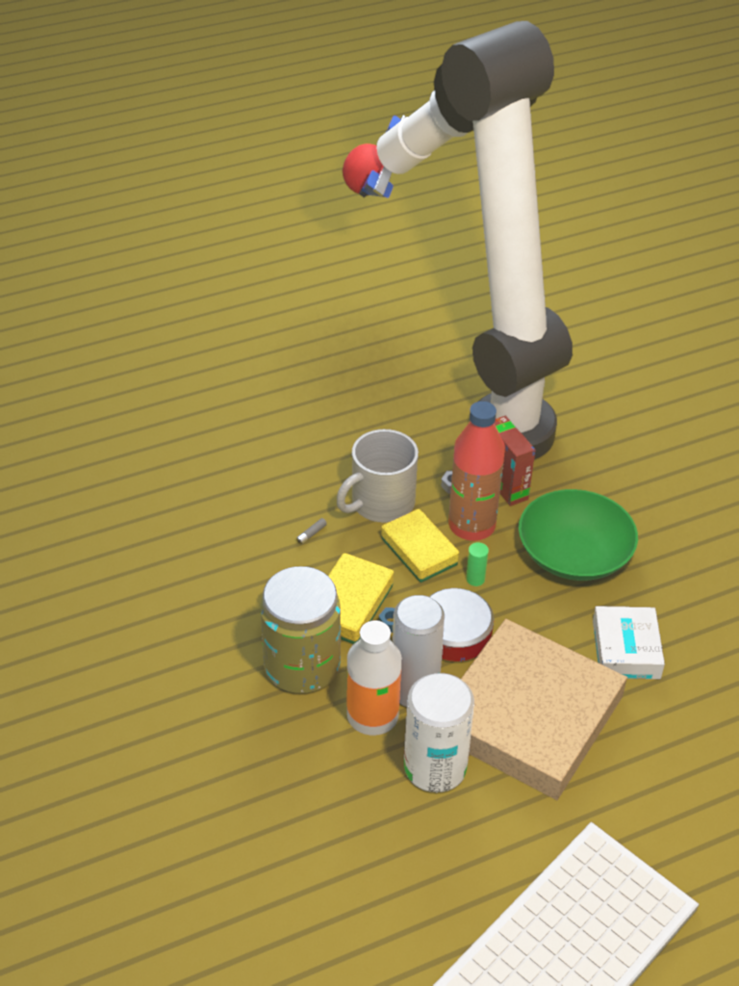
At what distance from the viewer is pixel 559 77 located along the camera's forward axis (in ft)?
8.209

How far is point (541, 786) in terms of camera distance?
1444 mm

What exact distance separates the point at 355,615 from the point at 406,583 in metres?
0.098

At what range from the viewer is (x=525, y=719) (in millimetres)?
1471

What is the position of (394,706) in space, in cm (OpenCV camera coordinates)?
(2.7, 22.6, 148.1)

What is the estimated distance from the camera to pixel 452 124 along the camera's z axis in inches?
64.81

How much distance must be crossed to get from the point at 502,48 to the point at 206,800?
85.4 centimetres

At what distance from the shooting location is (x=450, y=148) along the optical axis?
91.68 inches

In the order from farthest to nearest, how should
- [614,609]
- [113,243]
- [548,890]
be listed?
1. [113,243]
2. [614,609]
3. [548,890]

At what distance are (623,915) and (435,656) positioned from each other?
31.7cm

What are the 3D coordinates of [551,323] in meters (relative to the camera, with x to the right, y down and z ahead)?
(0.223, -0.208, 1.712)

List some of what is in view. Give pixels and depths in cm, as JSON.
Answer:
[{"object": "can", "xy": [438, 732], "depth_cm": 137.0}, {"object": "cylinder", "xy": [476, 564], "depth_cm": 162.3}]

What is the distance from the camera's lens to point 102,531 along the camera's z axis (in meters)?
1.703

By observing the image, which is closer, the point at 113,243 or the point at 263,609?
the point at 263,609

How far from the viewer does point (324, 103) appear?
2426 millimetres

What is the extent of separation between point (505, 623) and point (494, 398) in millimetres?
340

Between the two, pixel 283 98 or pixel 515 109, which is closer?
pixel 515 109

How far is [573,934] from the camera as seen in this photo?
1.322 metres
